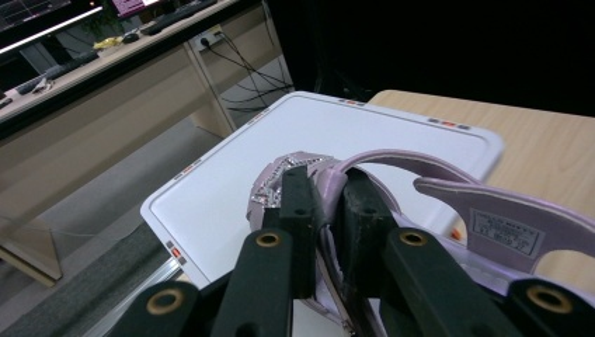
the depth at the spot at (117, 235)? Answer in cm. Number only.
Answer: 156.2
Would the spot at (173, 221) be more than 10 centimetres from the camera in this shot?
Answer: yes
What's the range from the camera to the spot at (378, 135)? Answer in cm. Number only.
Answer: 29.0
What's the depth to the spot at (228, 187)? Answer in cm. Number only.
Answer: 30.2
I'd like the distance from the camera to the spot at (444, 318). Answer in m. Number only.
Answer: 0.050
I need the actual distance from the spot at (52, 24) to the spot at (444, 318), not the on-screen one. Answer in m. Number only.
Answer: 2.120
